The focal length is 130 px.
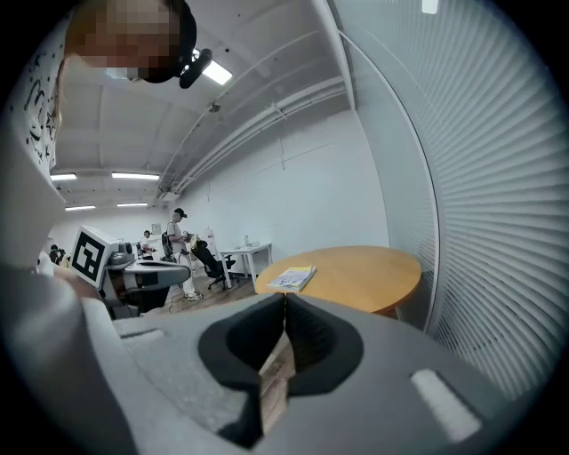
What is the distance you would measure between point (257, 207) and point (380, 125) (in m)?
2.327

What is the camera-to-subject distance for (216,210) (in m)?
3.384

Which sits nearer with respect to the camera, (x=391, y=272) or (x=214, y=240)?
(x=391, y=272)

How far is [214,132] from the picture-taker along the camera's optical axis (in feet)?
9.127

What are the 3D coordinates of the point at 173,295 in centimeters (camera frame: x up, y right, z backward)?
(-149.8, -245.8, -224.7)

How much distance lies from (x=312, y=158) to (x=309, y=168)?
0.560 ft

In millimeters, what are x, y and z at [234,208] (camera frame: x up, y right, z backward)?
(445, -1209, -3013)

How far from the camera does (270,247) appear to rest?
8.403ft

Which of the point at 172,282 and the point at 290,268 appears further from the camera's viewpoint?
the point at 290,268

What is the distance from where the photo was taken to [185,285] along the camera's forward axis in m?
2.070

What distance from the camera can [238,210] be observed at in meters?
2.936

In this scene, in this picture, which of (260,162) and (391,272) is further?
(260,162)

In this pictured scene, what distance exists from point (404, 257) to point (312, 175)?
1773mm

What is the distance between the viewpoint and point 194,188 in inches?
159.25

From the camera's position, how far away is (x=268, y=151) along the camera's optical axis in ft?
7.996

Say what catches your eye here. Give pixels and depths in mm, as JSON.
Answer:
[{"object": "book", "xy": [294, 278], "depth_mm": 678}]

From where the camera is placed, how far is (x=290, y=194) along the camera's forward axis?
2.277m

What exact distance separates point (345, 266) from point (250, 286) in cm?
222.6
